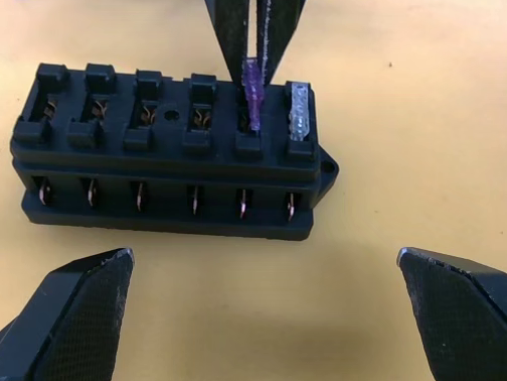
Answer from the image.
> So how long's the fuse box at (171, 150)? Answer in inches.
3.9 in
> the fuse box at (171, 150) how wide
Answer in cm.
4.7 cm
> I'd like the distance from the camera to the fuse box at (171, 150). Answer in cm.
11.1 cm
